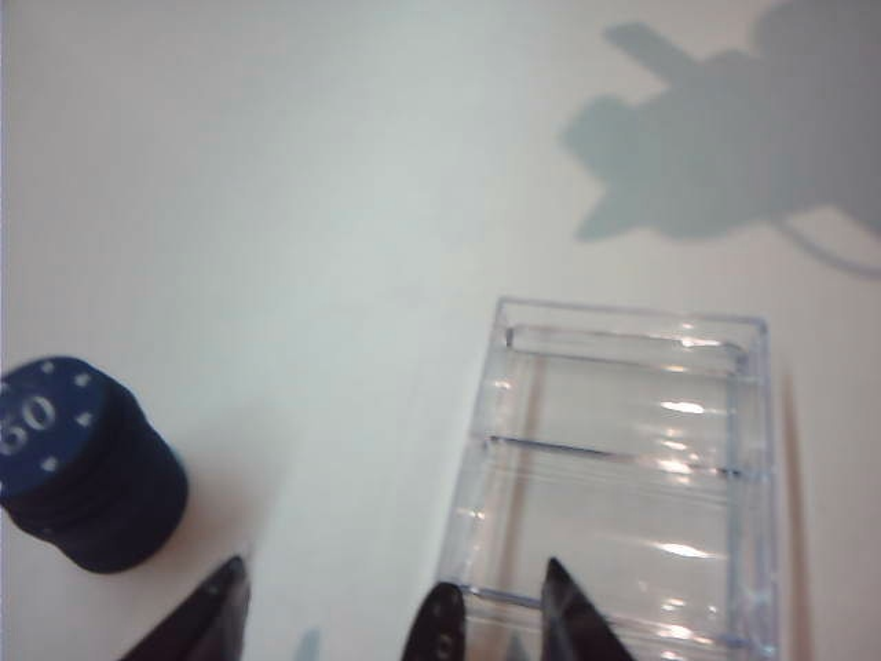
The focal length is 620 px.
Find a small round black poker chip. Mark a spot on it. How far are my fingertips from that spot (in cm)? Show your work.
Where the fingertips would meet: at (391, 582), depth ~ 9.5 cm
Small round black poker chip: at (92, 482), depth ~ 15.1 cm
Ahead = object depth - fingertip depth = 15.1 - 9.5 = 5.6 cm
Right of the fingertips ~ -7.7 cm
Down from the fingertips ~ -0.2 cm
Straight-line distance = sqrt(ahead**2 + right**2 + down**2) = sqrt(5.6**2 + (-7.7)**2 + (-0.2)**2) = 9.5 cm
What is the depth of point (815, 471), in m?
0.17
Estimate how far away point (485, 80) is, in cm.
29.4
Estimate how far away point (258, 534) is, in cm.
18.5
